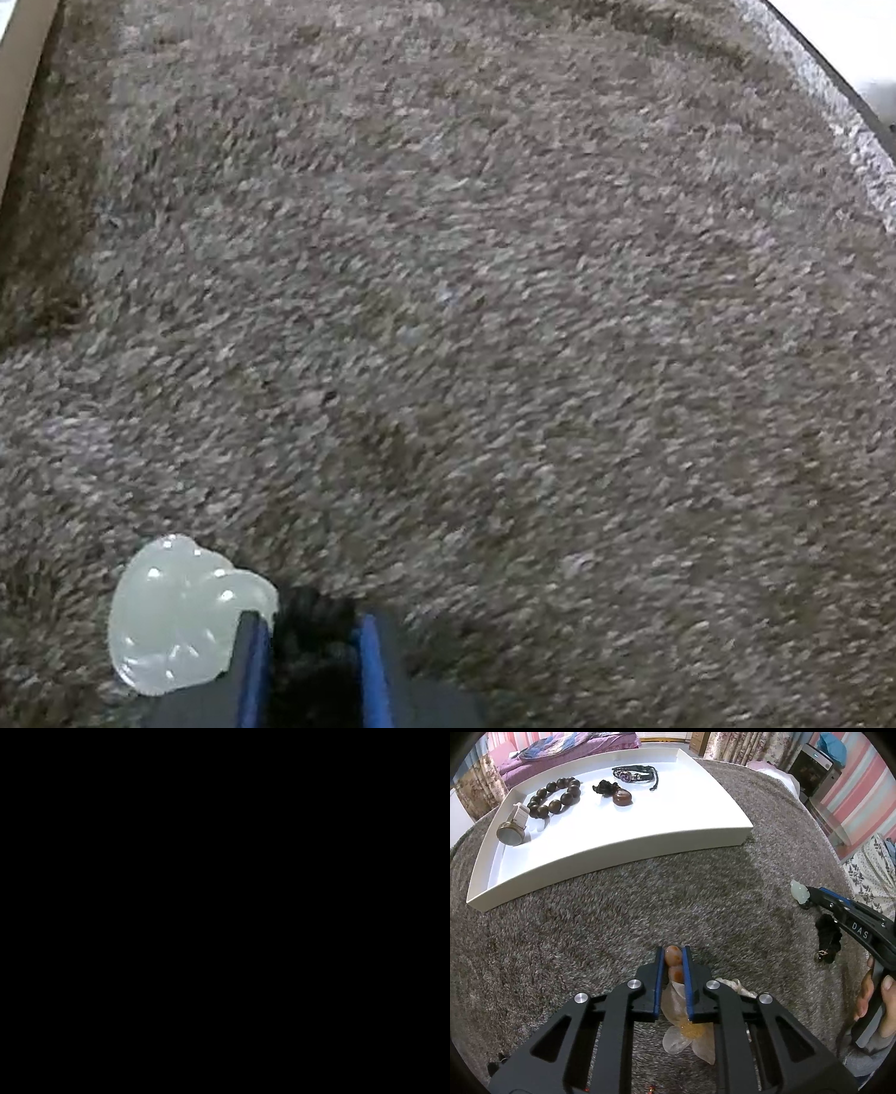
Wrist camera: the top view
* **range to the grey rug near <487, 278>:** 0.186 metres
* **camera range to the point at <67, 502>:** 0.143 metres
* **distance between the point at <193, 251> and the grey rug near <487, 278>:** 0.078 metres
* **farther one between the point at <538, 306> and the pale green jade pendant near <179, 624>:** The point at <538, 306>
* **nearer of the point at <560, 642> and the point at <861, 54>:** The point at <560, 642>
